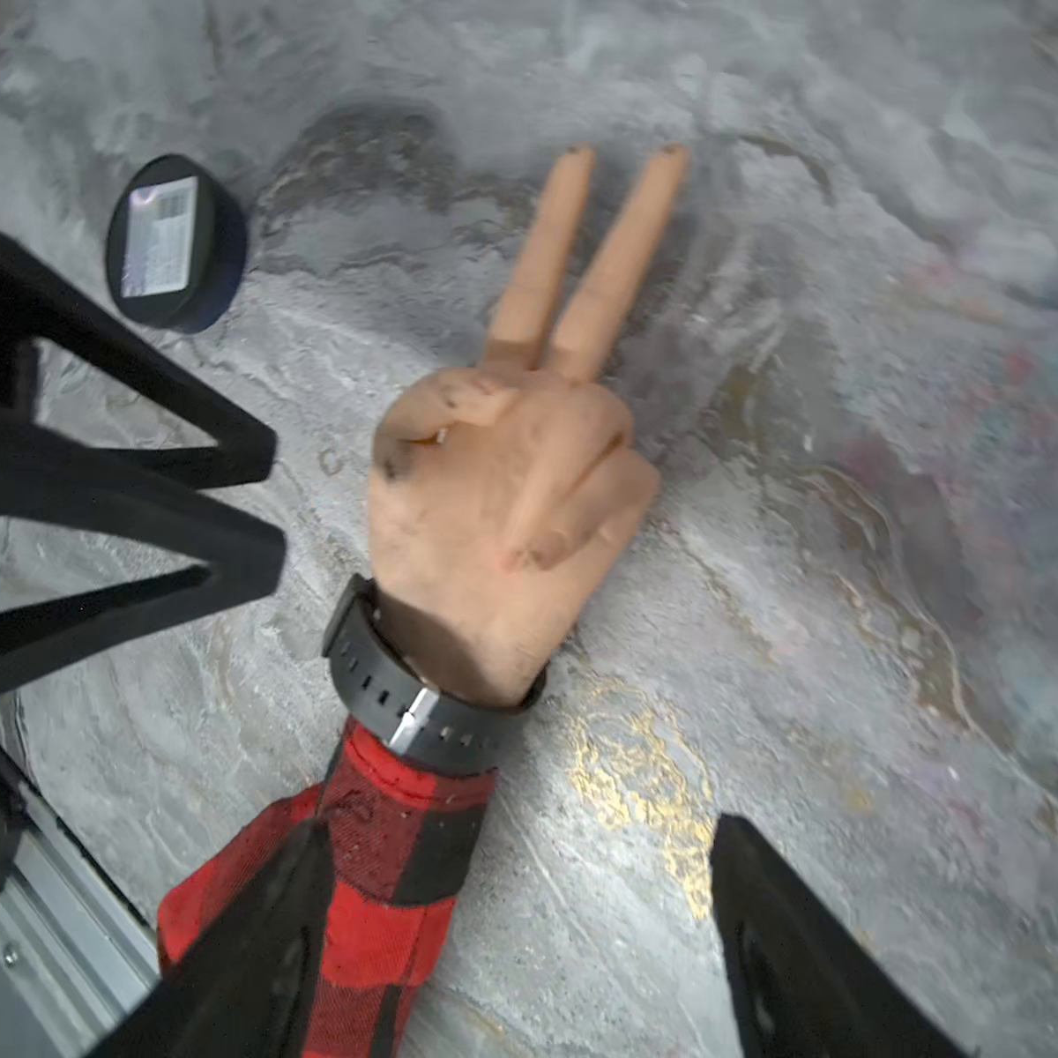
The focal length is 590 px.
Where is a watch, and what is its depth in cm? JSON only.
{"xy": [442, 733], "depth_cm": 17.5}
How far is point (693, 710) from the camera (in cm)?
20.7
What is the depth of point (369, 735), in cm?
18.1
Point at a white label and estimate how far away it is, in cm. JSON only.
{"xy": [166, 204], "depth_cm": 29.5}
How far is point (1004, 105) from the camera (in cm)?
18.3
